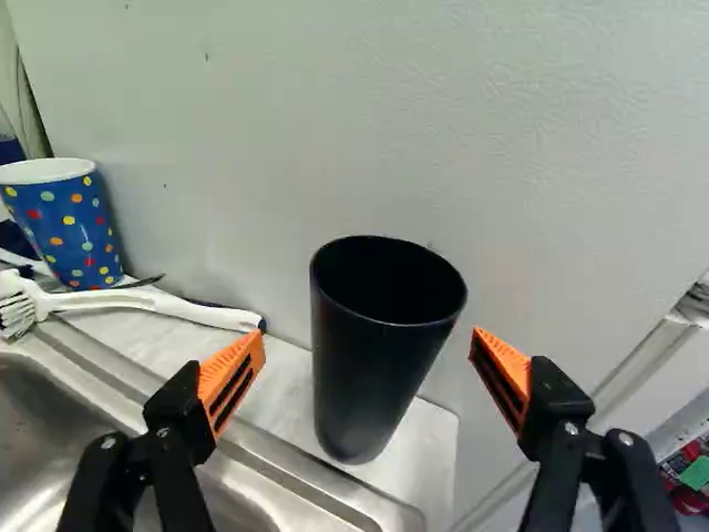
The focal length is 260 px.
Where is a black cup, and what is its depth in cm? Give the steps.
Location: (388, 299)
Edges: (387, 237), (393, 430)
Span in the image = √((393 - 387)² + (430 - 237)²) = 193 px
Real span ≈ 13.6 cm
Depth = focal length · real span / span in the image = 260 · 13.6 / 193 = 18.3 cm
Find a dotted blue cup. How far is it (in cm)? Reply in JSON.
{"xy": [78, 213], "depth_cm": 27.3}
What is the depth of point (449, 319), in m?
0.123
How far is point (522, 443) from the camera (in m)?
0.121
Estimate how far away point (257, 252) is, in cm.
26.5
